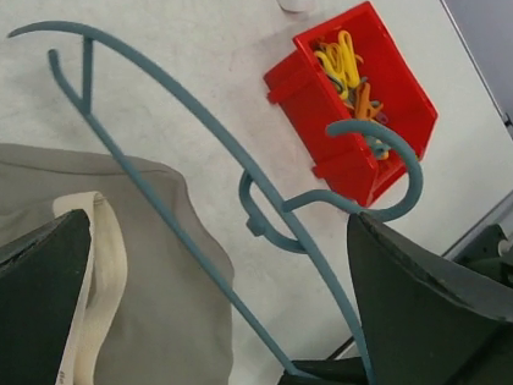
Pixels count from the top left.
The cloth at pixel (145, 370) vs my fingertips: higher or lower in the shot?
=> lower
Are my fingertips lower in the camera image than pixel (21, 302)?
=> no
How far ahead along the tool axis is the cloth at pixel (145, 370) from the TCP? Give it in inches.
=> 1.1 in
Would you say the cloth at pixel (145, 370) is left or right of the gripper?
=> left
